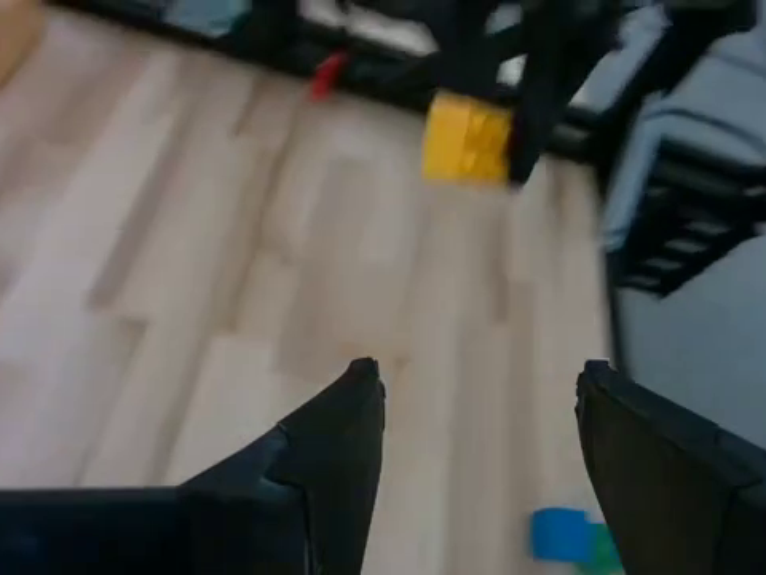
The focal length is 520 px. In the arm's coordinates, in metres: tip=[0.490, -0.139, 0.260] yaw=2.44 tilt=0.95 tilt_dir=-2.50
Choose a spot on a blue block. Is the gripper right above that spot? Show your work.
Blue block: at (560, 526)
Going straight down, the gripper lands at: (326, 537)
Error right in the picture ≈ 0.150 m
Error up in the picture ≈ 0.009 m
Picture right, in the arm's axes = (cos(yaw), sin(yaw)) = (cos(2.44), sin(2.44)) = (-0.764, 0.645)
Picture up, in the arm's axes = (-sin(yaw), cos(yaw)) = (-0.645, -0.764)
Move = error right * picture right + error up * picture up = 0.150 * (-0.764, 0.645) + 0.009 * (-0.645, -0.764) = (-0.120, 0.090) m
Target = tip + move = (0.490, -0.139) + (-0.120, 0.090) = (0.370, -0.049) m
Distance to move = sqrt((-0.120)^2 + 0.090^2) = 0.150 m
Lined up (within 0.02 m)? 0.150 >= 0.02, so no
